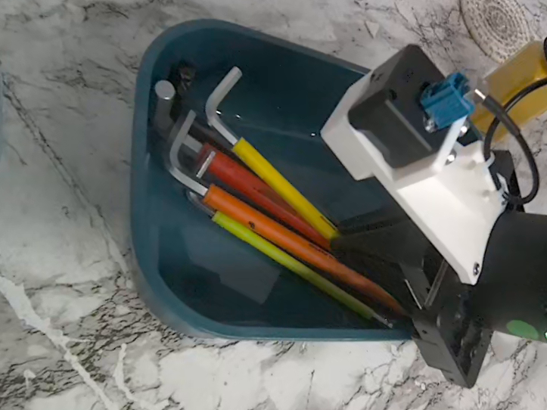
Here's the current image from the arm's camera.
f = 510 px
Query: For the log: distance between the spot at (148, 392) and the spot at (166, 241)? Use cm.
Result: Just about 7.6 cm.
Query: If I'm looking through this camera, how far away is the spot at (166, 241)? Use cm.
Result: Maybe 30.1 cm.
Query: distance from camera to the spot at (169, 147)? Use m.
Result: About 0.281 m from the camera.
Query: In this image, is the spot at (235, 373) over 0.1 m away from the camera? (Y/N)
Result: Y
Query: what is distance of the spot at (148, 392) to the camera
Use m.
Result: The spot at (148, 392) sits about 0.272 m away.
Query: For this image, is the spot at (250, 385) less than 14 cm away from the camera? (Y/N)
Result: N
